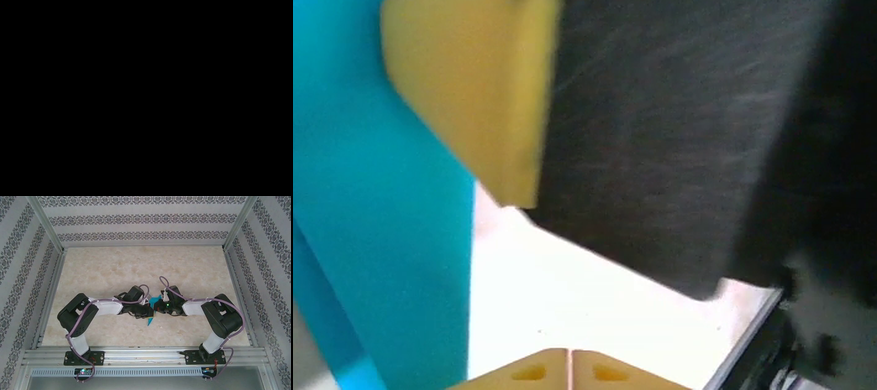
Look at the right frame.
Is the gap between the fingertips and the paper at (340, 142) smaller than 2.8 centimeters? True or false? false
